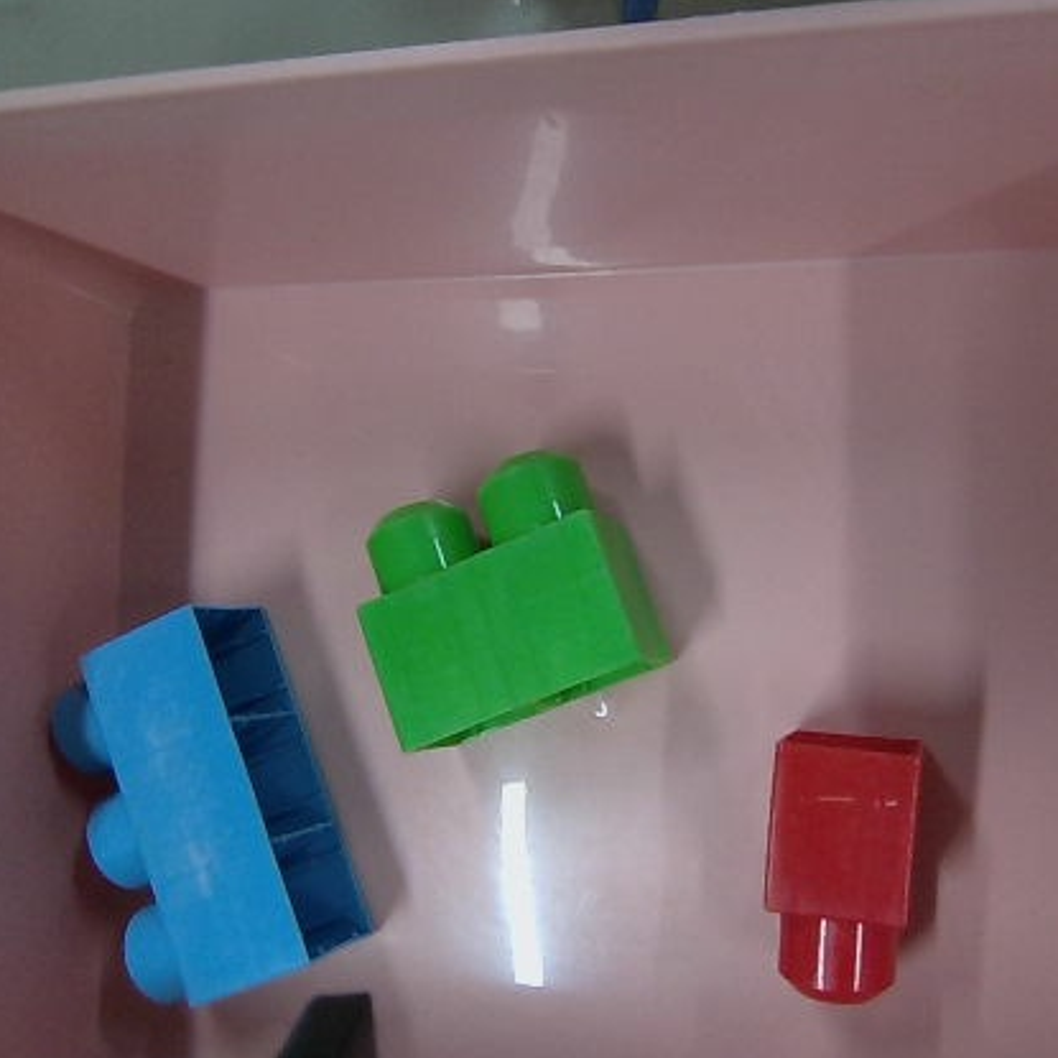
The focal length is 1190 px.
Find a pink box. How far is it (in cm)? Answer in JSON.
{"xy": [985, 345], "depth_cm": 28.4}
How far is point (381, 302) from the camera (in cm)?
32.6
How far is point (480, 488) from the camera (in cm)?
31.7
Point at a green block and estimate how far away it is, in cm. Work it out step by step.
Pixel: (511, 628)
Endpoints: (368, 646), (629, 545)
Span in pixels = √((629 − 368)² + (646 − 545)²) = 280 px
Actual span ≈ 6.8 cm
Distance = focal length × actual span ÷ span in pixels = 1190 × 6.8 ÷ 280 = 28.9 cm
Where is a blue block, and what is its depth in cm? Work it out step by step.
Pixel: (220, 819)
Endpoints: (140, 627), (261, 979)
Span in pixels = √((261 − 140)² + (979 − 627)²) = 372 px
Actual span ≈ 9.3 cm
Distance = focal length × actual span ÷ span in pixels = 1190 × 9.3 ÷ 372 = 29.8 cm
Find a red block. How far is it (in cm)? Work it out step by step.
Pixel: (845, 791)
Endpoints: (828, 999), (850, 735)
Span in pixels = √((850 − 828)² + (999 − 735)²) = 265 px
Actual span ≈ 5.9 cm
Distance = focal length × actual span ÷ span in pixels = 1190 × 5.9 ÷ 265 = 26.5 cm
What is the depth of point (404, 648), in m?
0.285
